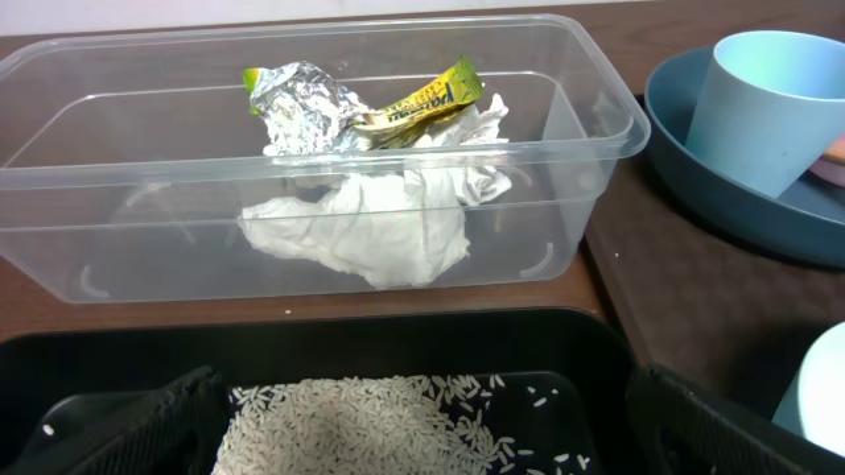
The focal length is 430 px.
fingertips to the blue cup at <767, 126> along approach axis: 14.5 cm
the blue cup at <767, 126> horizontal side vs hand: right
